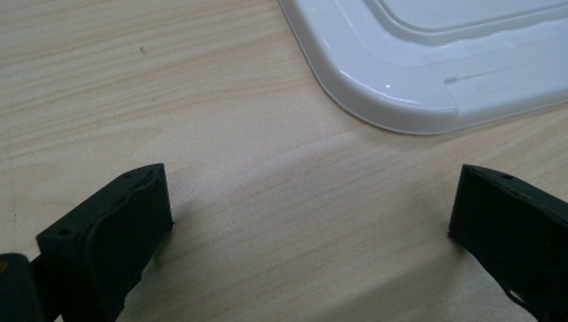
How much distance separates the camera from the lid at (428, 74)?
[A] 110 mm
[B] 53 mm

A

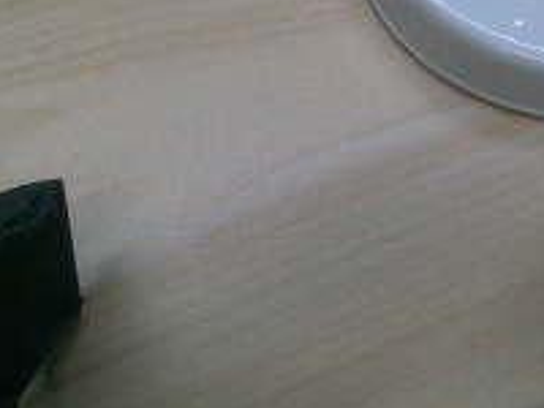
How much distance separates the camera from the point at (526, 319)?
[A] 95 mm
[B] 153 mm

A

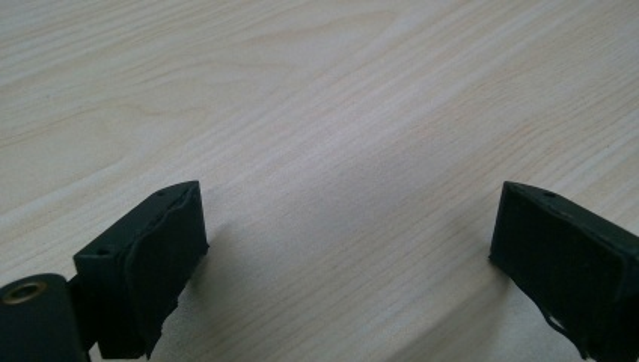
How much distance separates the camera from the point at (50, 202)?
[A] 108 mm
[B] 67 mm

A

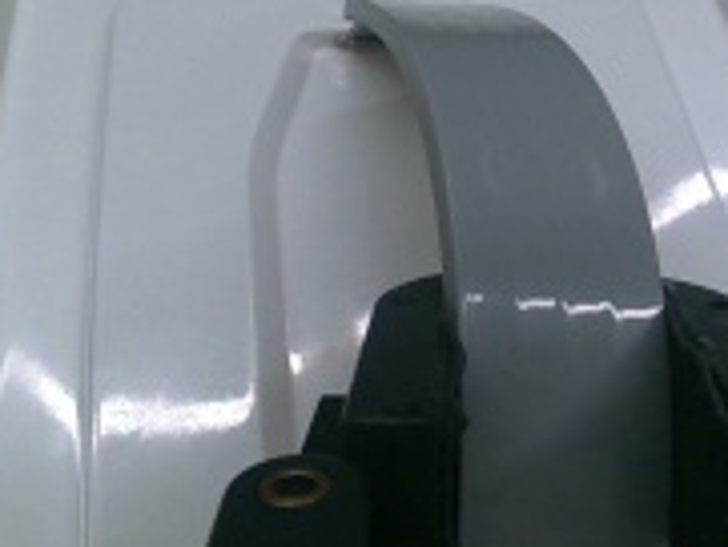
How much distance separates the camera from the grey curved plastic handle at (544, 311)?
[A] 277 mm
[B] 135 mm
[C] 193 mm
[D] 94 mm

D

